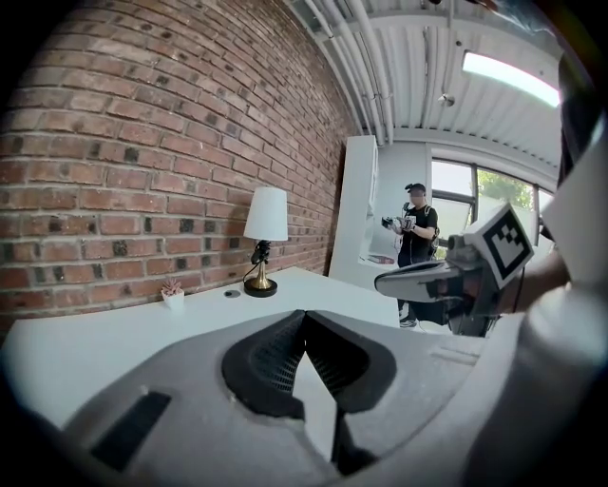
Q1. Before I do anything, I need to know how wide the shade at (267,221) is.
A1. approximately 0.13 metres

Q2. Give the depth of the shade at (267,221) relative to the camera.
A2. approximately 0.45 metres

